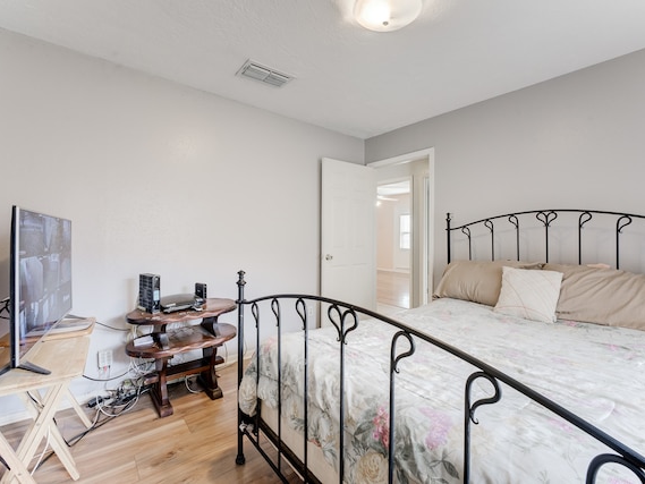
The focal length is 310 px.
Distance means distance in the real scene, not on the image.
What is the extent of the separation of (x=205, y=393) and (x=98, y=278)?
1.15 meters

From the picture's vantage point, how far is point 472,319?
1997 mm

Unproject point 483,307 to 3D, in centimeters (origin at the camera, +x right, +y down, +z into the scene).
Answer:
(117, 48, 226)

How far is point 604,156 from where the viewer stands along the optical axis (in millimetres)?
2198

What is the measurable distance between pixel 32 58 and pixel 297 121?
82.1 inches

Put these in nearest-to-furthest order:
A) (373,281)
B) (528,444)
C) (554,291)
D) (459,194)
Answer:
(528,444), (554,291), (459,194), (373,281)

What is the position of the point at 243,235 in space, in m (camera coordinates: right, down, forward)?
(-0.75, -0.06, 2.96)

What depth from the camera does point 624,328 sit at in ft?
5.79

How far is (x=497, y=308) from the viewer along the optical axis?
2134 mm

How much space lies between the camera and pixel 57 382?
4.02 feet

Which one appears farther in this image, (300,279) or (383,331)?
(300,279)

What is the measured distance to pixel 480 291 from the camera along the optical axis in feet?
7.74

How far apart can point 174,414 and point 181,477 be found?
61cm

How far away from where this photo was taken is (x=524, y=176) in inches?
103

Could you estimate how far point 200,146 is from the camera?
270 cm

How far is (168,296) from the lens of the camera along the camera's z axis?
2526 millimetres

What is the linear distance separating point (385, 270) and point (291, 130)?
7.12 metres

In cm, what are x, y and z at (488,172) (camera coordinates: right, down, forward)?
(151, -63, 284)

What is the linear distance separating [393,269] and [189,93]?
7.93 meters

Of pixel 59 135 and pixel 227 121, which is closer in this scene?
pixel 59 135

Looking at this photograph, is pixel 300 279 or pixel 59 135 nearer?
pixel 59 135

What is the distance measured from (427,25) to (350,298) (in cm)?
272

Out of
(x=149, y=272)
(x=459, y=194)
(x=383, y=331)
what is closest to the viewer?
(x=383, y=331)
